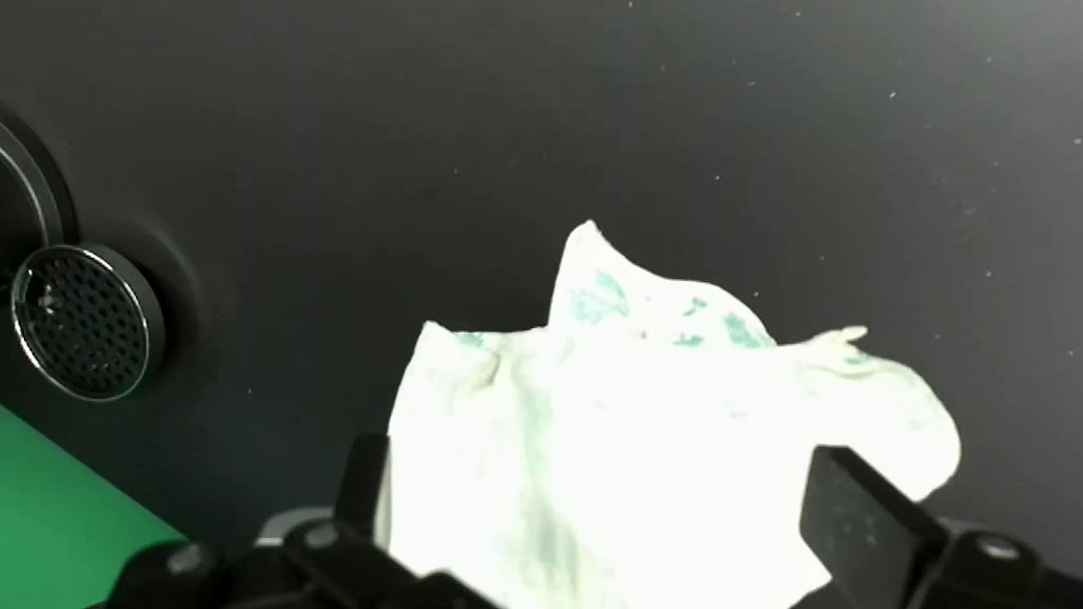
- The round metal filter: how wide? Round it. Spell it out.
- Nine centimetres
